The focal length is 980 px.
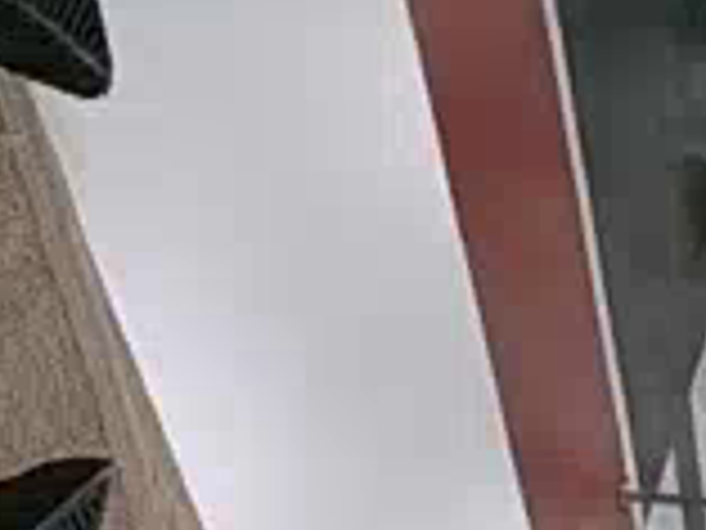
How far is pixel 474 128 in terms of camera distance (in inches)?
94.86

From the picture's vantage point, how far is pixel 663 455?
12.905ft

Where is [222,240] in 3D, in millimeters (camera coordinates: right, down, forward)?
(-38, -7, 300)

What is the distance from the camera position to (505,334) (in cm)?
257.0

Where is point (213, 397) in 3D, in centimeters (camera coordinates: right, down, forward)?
(-4.0, 3.9, 29.5)

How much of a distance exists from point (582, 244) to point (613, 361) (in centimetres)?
52.7

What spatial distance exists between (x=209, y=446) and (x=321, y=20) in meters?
0.151

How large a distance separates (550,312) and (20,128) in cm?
274.7

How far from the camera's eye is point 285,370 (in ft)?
1.067

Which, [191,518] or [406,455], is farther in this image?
[406,455]

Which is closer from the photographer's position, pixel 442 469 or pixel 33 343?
pixel 33 343

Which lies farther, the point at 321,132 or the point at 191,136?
the point at 321,132

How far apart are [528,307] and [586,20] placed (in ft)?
3.553

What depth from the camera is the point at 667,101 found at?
13.544 ft

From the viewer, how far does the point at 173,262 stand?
0.281 metres

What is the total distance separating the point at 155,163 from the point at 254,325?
0.209ft

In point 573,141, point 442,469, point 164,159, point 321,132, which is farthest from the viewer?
point 573,141

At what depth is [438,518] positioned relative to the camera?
16.43 inches

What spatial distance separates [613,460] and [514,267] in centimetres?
114.3

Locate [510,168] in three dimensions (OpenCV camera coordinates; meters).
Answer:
(0.433, -0.262, 2.619)

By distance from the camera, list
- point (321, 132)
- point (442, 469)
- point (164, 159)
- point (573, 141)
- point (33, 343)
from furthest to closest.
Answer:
point (573, 141)
point (442, 469)
point (321, 132)
point (164, 159)
point (33, 343)

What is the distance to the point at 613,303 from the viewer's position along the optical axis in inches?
134.35

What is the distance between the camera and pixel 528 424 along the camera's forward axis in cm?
271.4
